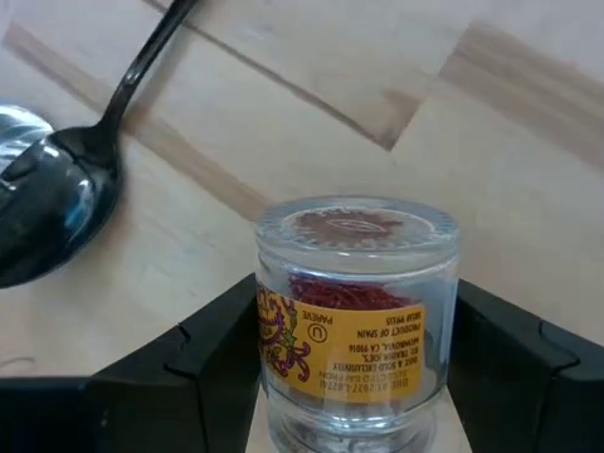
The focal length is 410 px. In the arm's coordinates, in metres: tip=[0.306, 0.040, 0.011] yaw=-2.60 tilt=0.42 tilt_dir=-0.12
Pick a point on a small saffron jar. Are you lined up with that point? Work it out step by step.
Small saffron jar: at (355, 313)
Where the gripper would land: (355, 293)
Offset right in the image ≈ 0.009 m
Offset up in the image ≈ 0.007 m (measured parallel to the ground, though from here the point appears below the landing spot)
Image right, in the arm's axes = (cos(yaw), sin(yaw)) = (cos(-2.60), sin(-2.60)) = (-0.857, -0.516)
Image up, in the arm's axes = (-sin(yaw), cos(yaw)) = (0.516, -0.857)
Move = offset right × image right + offset up × image up = 0.009 × (-0.857, -0.516) + 0.007 × (0.516, -0.857) = (-0.004, -0.011) m
New position = tip + move = (0.306, 0.040) + (-0.004, -0.011) = (0.302, 0.029) m
Length of the move = √((-0.004)² + (-0.011)²) = 0.012 m
Lined up (within 0.02 m)? 0.012 < 0.02, so yes
